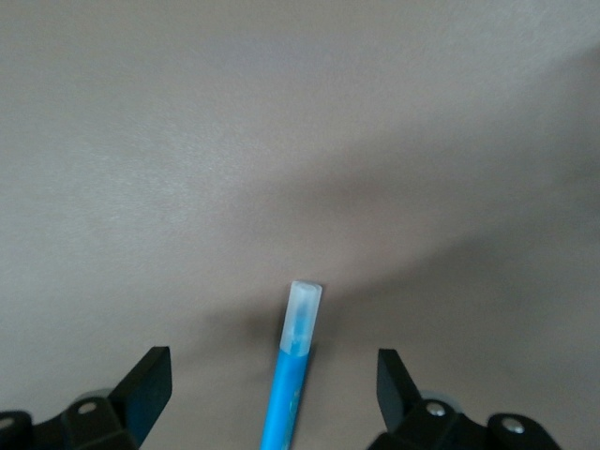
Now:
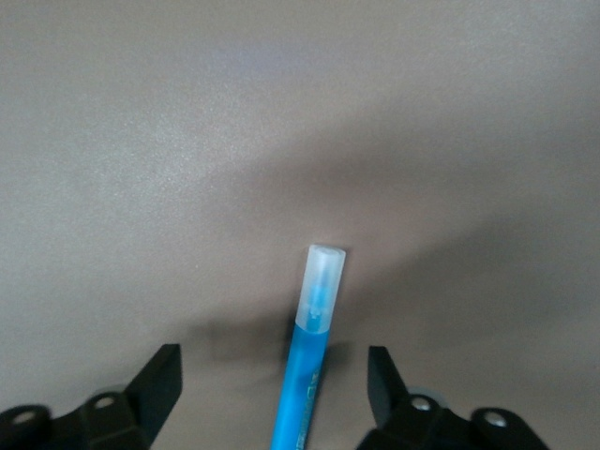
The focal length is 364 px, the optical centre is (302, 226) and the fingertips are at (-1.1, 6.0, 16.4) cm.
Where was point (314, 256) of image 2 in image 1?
[295, 291]
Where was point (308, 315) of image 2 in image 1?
[290, 341]
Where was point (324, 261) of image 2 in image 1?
[304, 296]
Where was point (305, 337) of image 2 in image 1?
[287, 359]
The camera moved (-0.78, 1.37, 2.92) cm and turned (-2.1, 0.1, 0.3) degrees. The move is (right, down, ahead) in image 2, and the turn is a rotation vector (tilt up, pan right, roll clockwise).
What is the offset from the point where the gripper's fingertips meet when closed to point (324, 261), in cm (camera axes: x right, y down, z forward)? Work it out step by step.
Match in image 1: (304, 296)
Lens distortion: small
Without the rotation = (304, 296) rotated by (2.1, -0.1, -0.3) degrees = (304, 282)
Parallax in y = 282 - 261 = 21 px
Pixels from centre = 282 - 226 = 56 px
Depth = (focal length · move down - pixels from centre · move ahead) / parallax = (364 · 1.37 - 56 · 2.92) / 21 = (498.68 - 163.52) / 21 = 335.16 / 21 = 16.0 cm
Right of the camera = (x - centre x) · depth / focal length = (324 - 302) · 16.0 / 364 = 1.0 cm
Down from the camera = (y - centre y) · depth / focal length = (261 - 226) · 16.0 / 364 = 1.5 cm
From the fingertips = (right, down, depth) - fingertips = (1.0, 1.5, 16.0) - (-1.1, 6.0, 16.4) = (2.1, -4.5, -0.4) cm
If I closed now, would that point be between the fingertips? no
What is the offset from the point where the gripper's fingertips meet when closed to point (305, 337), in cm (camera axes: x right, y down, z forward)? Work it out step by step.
Match in image 1: (287, 359)
Lens distortion: small, but the point shifts too little to triangulate reliably
Depth ≈ 15.5 cm
Right of the camera = (x - centre x) · depth / focal length = (305 - 302) · 15.5 / 364 = 0.1 cm
Down from the camera = (y - centre y) · depth / focal length = (337 - 226) · 15.5 / 364 = 4.7 cm
From the fingertips = (right, down, depth) - fingertips = (0.1, 4.7, 15.5) - (-1.1, 6.0, 16.4) = (1.2, -1.3, -0.9) cm
If I closed now, would that point be between the fingertips? maybe
